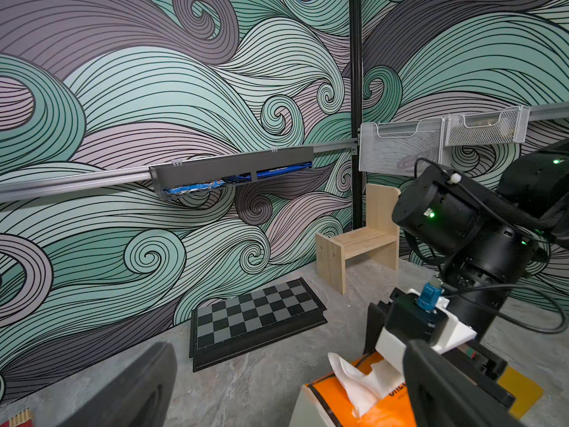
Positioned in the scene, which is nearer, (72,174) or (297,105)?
(72,174)

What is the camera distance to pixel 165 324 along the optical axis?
65.5cm

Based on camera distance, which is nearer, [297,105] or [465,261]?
[465,261]

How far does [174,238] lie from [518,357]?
2.574ft

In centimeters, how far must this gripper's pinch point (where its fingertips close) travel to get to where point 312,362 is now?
45.6

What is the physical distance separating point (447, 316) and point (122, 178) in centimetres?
61.2

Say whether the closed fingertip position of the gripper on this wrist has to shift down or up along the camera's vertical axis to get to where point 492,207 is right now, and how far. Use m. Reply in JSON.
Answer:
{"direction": "up", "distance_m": 0.057}

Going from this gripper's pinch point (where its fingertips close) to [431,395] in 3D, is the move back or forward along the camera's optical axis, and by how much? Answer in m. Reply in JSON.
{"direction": "back", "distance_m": 0.018}

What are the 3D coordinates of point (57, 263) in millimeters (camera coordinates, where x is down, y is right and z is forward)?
(99, -481, 512)

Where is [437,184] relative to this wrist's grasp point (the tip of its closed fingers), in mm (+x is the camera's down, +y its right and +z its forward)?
(-78, 145, 133)

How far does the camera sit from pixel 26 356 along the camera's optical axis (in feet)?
1.663

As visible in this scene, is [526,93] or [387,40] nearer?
[526,93]

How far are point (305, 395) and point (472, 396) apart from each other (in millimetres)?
225

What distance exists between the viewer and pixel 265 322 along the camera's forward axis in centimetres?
55.4

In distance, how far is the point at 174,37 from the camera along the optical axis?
0.561m

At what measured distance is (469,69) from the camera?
618mm

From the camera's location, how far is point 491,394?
19.0cm

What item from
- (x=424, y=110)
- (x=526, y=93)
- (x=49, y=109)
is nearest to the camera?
(x=49, y=109)

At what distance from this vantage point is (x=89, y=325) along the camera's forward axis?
22.14 inches

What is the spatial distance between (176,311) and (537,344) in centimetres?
82.7

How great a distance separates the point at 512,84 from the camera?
1.834 feet

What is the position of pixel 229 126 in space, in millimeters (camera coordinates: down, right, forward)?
(-224, -153, 670)

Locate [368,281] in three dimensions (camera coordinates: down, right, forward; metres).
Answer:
(0.192, 0.252, 0.714)

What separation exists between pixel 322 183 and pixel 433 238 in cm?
66.7

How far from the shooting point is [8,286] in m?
0.475

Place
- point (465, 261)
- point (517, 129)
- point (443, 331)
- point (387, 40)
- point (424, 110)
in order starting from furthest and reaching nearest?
point (387, 40) → point (424, 110) → point (517, 129) → point (465, 261) → point (443, 331)

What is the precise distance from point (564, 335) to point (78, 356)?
1.053 metres
